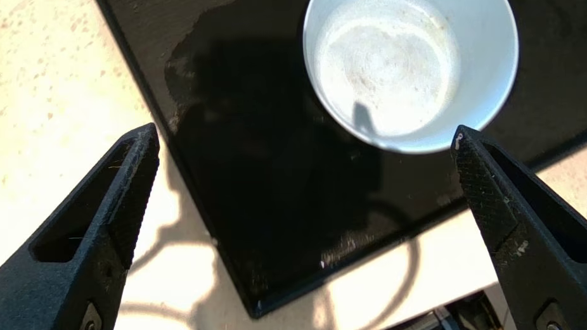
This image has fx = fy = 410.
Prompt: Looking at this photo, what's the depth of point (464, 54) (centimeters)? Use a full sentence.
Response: The distance from the camera to point (464, 54) is 25.5 cm.

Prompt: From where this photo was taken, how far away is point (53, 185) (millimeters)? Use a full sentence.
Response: In this image, the depth of point (53, 185) is roughly 250 mm.

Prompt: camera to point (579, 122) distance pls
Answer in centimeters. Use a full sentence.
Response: From where the picture was taken, point (579, 122) is about 29.3 cm away.

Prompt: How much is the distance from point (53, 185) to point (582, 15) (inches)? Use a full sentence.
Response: Point (582, 15) lies at a distance from point (53, 185) of about 15.0 in.

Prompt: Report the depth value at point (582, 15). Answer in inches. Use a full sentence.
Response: Point (582, 15) appears at a camera distance of 11.8 in.

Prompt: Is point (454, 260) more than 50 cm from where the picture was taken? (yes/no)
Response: no

